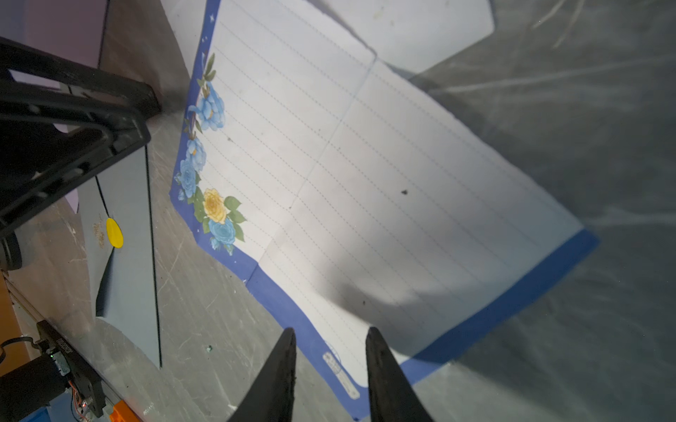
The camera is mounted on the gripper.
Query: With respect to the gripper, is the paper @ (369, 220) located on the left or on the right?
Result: right
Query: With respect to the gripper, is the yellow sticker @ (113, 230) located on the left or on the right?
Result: left
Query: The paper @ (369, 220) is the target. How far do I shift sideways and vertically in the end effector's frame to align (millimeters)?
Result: 15 mm to the right; 39 mm up
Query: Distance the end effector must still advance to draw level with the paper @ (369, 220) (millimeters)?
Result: 23 mm
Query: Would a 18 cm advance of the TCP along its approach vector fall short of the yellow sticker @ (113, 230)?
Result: no
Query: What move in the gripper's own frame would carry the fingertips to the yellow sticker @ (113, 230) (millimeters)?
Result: 190 mm to the left; 22 mm down; 111 mm forward
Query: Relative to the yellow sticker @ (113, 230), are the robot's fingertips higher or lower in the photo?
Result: lower
